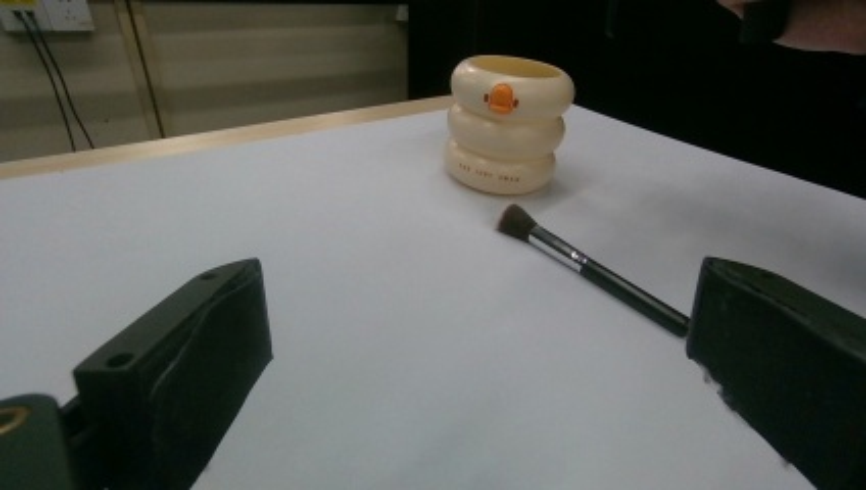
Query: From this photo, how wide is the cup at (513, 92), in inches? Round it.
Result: Around 4 inches across.
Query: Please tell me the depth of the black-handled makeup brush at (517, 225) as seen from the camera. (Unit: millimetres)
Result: 325 millimetres or so.
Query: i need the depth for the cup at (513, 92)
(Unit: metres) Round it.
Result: Somewhere near 0.33 metres.
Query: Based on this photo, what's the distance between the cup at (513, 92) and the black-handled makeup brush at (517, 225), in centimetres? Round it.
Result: Around 10 centimetres, point to point.
